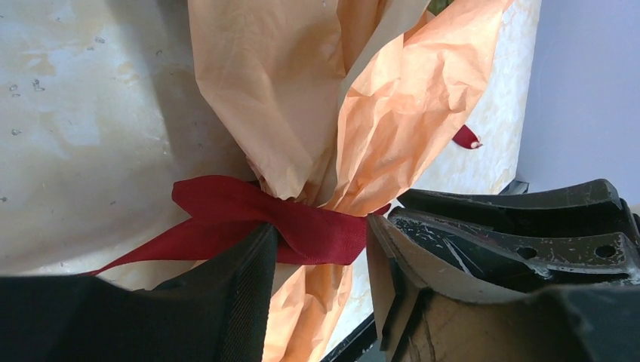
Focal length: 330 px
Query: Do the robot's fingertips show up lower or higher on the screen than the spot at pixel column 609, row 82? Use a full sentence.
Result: In the picture, the robot's fingertips appear lower than the spot at pixel column 609, row 82.
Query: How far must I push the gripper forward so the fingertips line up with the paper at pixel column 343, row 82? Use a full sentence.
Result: Moving straight along its axis, the tool tip reaches the level of the paper at pixel column 343, row 82 after 3.3 centimeters.
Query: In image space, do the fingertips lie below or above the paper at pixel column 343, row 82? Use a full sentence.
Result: The fingertips appear below the paper at pixel column 343, row 82 in the 2D image.
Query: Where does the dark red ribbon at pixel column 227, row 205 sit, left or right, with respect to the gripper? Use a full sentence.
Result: The side of the gripper that the dark red ribbon at pixel column 227, row 205 is on is the left.
